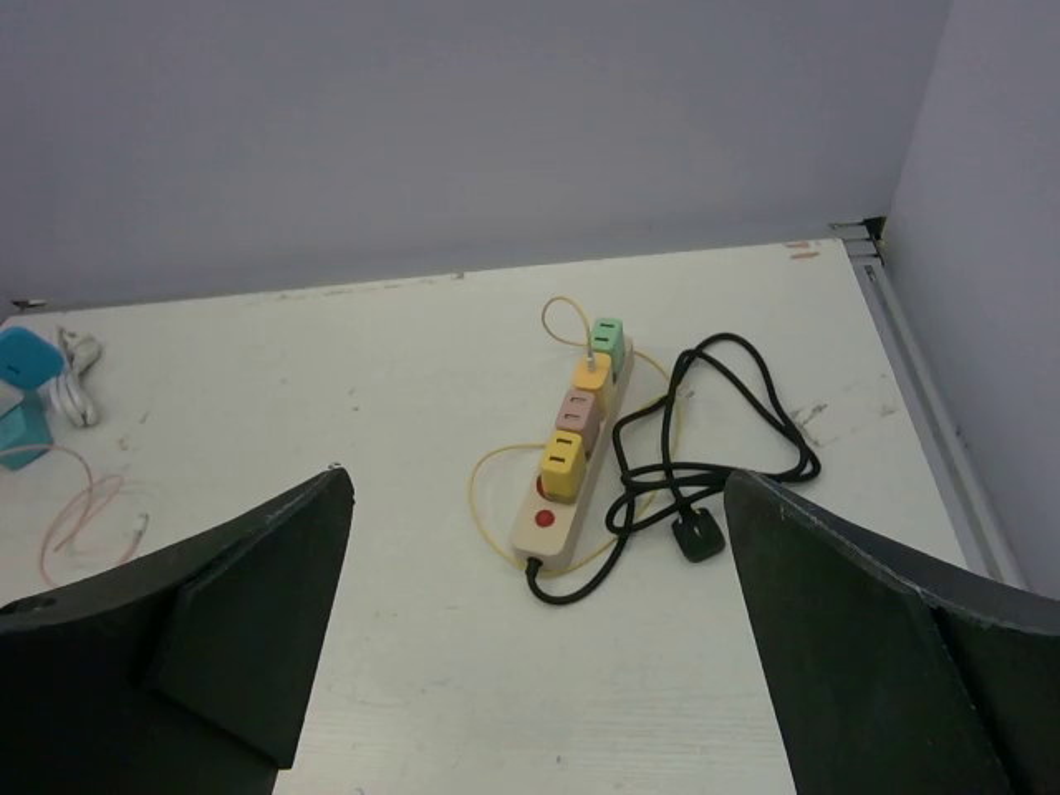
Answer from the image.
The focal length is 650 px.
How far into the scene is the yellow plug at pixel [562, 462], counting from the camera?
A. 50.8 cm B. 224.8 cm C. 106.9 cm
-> A.
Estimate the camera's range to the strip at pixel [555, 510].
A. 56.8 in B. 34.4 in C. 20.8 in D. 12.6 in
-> C.
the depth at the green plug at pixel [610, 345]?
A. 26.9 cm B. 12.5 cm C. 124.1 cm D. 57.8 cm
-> D.
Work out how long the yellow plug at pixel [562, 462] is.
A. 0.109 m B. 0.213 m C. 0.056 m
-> C.
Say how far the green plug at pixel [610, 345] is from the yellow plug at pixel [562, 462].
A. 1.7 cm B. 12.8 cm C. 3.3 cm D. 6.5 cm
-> B.
